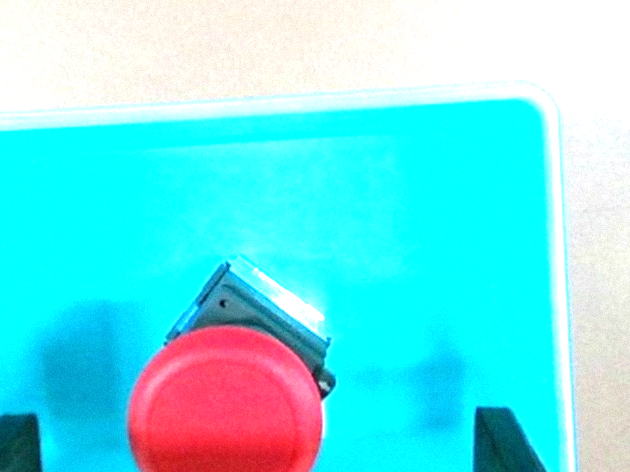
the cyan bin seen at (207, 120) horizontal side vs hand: left
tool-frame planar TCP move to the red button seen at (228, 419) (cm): left by 0.5, up by 1.2
